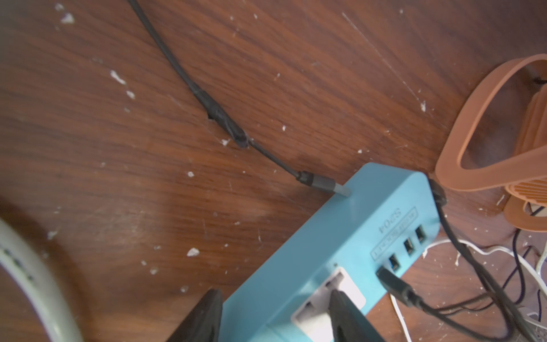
Question: Could you estimate how far the spot at pixel [121, 98] is from the camera? No need to be exact. Answer in a sentence.
Answer: The photo places the spot at pixel [121, 98] at a depth of 8 centimeters.

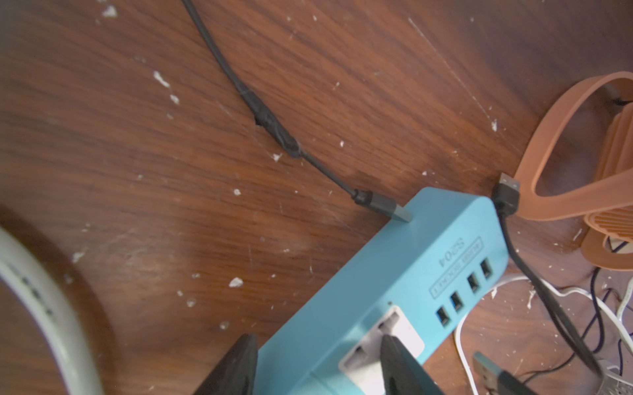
Question: Could you estimate how far the spot at pixel [259, 147] is from the camera? No need to be exact. Answer in a sentence.
Answer: The photo places the spot at pixel [259, 147] at a depth of 9 centimeters.

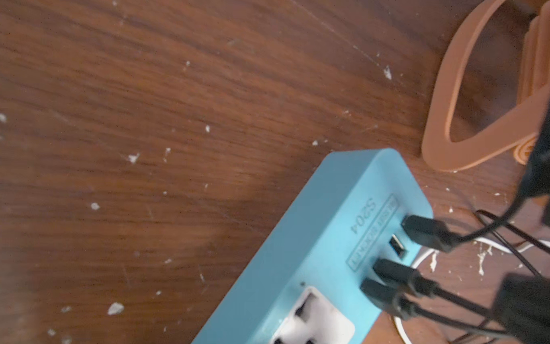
Question: Could you estimate how far the spot at pixel [415, 99] is from the camera? No need to be exact. Answer in a sentence.
Answer: The photo places the spot at pixel [415, 99] at a depth of 18 centimeters.

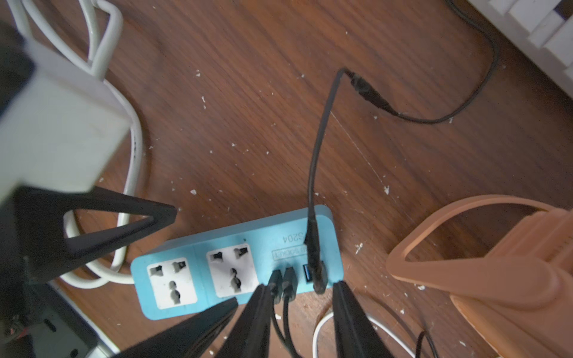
Question: Could you estimate how far the spot at pixel [137, 181] is from the camera? No need to be exact. Answer in a sentence.
Answer: The photo places the spot at pixel [137, 181] at a depth of 18 centimeters.

